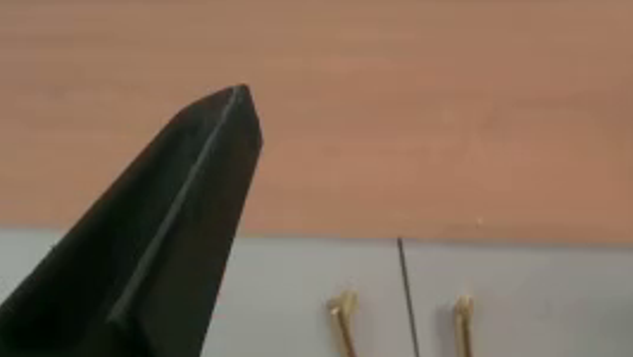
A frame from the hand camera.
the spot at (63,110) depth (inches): 23
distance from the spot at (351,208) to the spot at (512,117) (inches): 5
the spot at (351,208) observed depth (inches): 18
